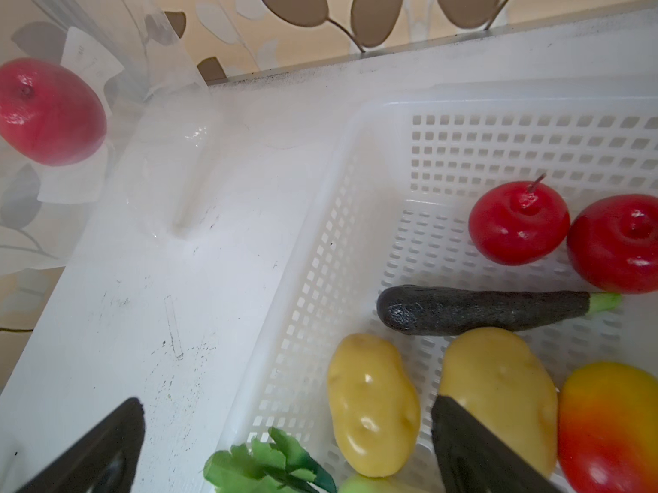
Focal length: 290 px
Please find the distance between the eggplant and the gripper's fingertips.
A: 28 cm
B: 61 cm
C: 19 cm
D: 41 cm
C

